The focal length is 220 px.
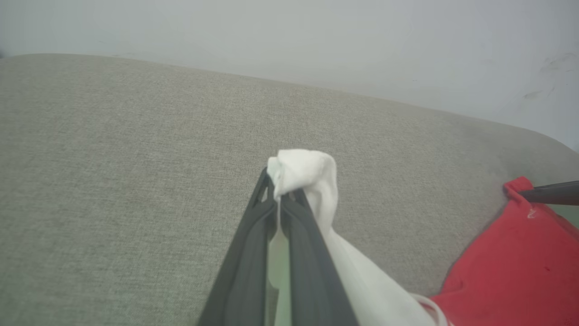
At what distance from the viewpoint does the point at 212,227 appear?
155 millimetres

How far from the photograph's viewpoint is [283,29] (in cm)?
47.7

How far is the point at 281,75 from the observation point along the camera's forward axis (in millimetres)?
551

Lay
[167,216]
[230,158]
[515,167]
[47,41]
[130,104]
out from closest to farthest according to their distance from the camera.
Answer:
[167,216] → [230,158] → [130,104] → [515,167] → [47,41]

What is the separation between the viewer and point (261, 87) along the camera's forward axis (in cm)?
32.5

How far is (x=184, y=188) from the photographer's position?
0.172 meters

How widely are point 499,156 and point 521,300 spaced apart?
0.225 metres

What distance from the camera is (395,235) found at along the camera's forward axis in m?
0.180

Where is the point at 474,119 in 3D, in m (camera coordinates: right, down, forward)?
(0.360, -0.070, 0.413)

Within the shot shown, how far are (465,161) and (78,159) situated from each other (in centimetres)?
41.6

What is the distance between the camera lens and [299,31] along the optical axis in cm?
48.1

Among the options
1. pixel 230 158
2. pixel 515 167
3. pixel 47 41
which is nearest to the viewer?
pixel 230 158

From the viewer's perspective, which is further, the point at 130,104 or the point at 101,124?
the point at 130,104

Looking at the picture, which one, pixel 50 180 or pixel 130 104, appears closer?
pixel 50 180

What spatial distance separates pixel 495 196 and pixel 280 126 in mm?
258

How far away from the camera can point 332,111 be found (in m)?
0.309

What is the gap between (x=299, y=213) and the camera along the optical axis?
72 millimetres

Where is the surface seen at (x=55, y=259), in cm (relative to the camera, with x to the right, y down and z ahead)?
(-14.0, 6.3, 12.3)

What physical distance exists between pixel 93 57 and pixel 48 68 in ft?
0.204

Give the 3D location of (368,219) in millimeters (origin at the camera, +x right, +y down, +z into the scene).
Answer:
(68, 54, 186)

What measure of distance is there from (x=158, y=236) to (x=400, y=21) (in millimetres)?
577

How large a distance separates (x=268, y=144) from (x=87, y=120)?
0.580 ft

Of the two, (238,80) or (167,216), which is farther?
(238,80)
